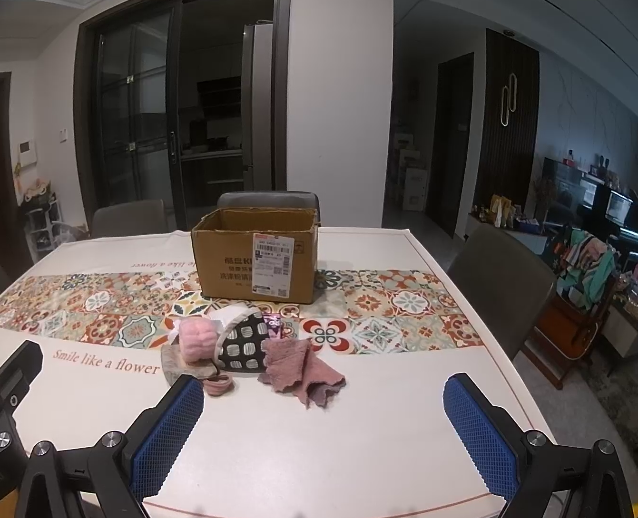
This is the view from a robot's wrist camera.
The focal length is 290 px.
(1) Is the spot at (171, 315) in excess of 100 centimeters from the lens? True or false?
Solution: False.
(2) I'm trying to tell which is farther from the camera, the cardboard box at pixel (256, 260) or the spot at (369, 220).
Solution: spot at (369, 220)
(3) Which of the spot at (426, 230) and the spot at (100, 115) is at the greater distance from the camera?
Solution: spot at (426, 230)
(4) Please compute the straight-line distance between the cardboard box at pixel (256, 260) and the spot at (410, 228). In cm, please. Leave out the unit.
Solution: 289
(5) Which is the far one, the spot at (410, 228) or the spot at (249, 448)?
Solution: spot at (410, 228)
